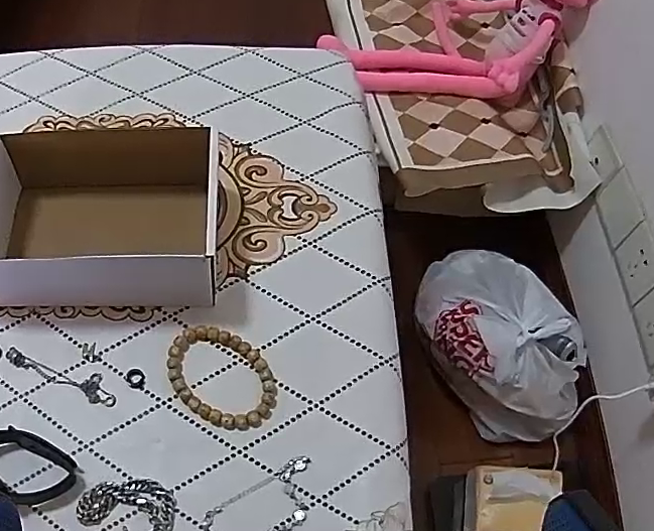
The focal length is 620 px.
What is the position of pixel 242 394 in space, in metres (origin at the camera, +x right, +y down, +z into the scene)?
(-0.060, 0.091, 0.432)

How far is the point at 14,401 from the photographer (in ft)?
1.32

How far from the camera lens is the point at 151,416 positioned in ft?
1.36

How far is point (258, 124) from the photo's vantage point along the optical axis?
0.57 metres

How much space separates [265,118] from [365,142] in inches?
3.78

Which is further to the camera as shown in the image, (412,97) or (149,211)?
(412,97)

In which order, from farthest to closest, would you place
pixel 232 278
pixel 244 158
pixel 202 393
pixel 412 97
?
pixel 412 97, pixel 244 158, pixel 232 278, pixel 202 393

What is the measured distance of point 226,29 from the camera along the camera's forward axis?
4.397 feet

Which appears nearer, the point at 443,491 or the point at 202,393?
the point at 202,393

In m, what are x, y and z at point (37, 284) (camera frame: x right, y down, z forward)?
(-0.208, 0.011, 0.416)

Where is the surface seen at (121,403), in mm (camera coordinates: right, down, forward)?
(-145, 97, 415)

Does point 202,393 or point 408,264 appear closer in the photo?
point 202,393

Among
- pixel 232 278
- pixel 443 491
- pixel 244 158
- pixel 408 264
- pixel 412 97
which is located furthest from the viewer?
pixel 408 264

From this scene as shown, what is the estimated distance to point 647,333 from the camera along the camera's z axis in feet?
2.48

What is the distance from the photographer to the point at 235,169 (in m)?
0.54

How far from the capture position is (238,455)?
1.338 feet

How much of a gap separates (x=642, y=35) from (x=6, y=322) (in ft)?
2.71

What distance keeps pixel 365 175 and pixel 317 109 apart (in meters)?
0.09

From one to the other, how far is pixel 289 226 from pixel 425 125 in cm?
48.7

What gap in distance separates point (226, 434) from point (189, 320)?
3.65 inches

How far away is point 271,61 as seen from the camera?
0.62 m

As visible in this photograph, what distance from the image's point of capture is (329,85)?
0.61 m

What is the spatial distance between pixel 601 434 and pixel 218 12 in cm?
119.6
